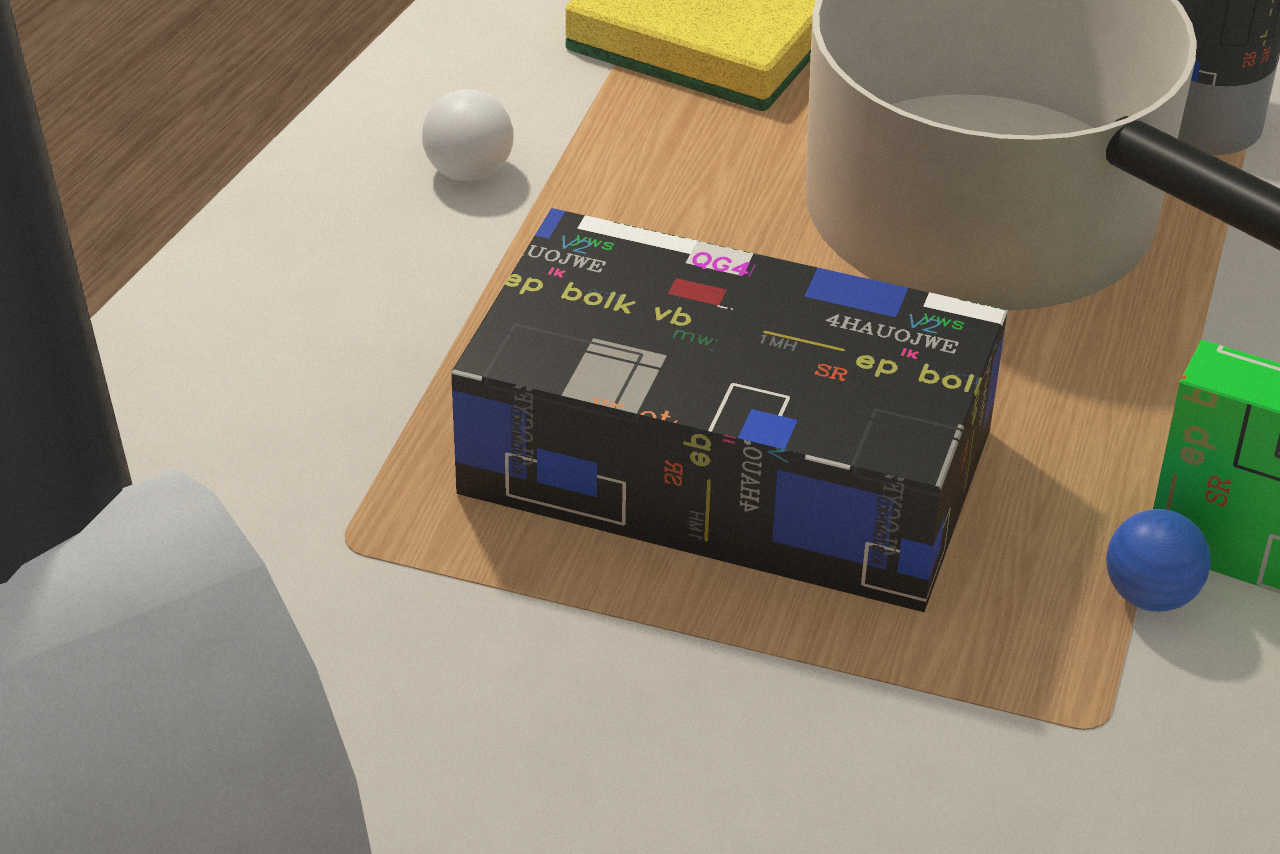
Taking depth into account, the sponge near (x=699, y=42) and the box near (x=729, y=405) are 31.5 cm apart.
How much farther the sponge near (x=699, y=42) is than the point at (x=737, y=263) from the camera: 19.4 cm.
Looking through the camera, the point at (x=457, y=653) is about 97.7 cm away.
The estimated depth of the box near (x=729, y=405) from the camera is 98.3 cm.
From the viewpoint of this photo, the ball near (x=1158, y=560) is 97.2 cm away.
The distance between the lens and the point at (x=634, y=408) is 98.1 cm.
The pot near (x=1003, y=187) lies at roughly 108.7 cm from the camera.
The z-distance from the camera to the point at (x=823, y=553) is 99.3 cm.
